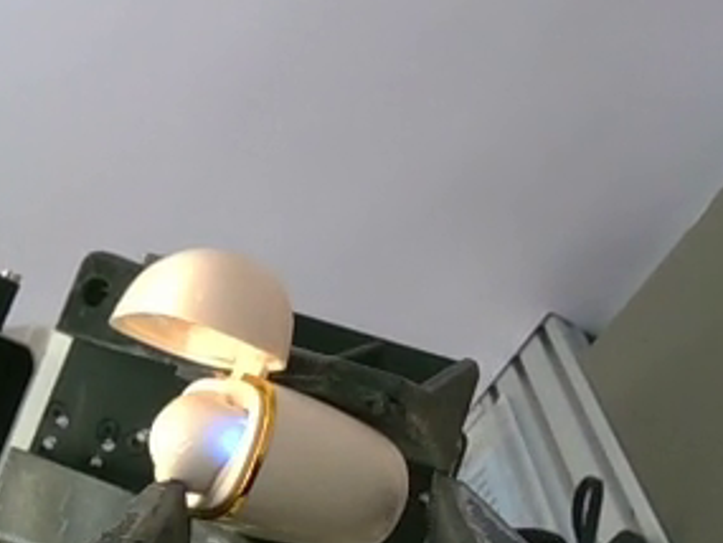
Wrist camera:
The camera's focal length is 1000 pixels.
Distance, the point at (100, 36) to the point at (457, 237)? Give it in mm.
Approximately 264 mm.

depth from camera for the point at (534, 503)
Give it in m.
Approximately 0.645 m.

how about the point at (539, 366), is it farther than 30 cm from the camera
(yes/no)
Yes.

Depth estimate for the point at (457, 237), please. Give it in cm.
Approximately 68.6 cm.

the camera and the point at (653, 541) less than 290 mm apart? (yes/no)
No.

